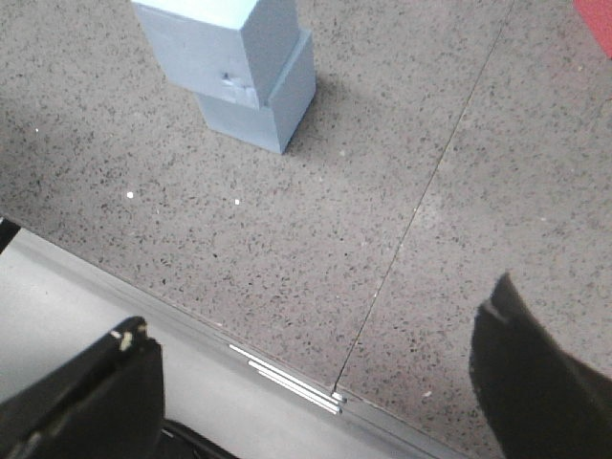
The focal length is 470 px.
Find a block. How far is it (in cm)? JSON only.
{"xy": [224, 50], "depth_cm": 23.3}
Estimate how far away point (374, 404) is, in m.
0.258
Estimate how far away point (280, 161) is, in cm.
32.5
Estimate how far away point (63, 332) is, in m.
1.185
